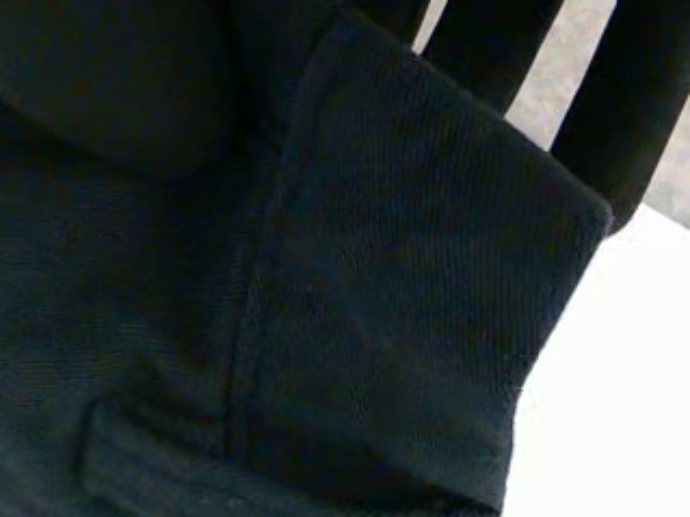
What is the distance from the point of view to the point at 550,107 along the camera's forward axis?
1.882 feet

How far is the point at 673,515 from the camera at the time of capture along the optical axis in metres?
0.279

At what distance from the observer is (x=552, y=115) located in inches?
22.66

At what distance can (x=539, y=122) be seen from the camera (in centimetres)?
58.1

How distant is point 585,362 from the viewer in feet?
1.114

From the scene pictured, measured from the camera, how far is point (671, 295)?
439 millimetres

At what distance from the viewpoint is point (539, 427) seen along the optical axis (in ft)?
0.947

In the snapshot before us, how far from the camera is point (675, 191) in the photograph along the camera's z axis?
563 millimetres

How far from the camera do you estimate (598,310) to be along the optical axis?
1.263 feet
